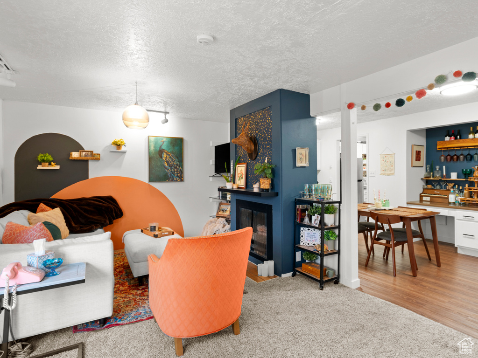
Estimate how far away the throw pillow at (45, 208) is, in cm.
385.0
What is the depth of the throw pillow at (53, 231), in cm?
305.4
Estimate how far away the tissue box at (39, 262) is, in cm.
188.2
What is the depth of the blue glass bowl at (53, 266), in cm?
193.1
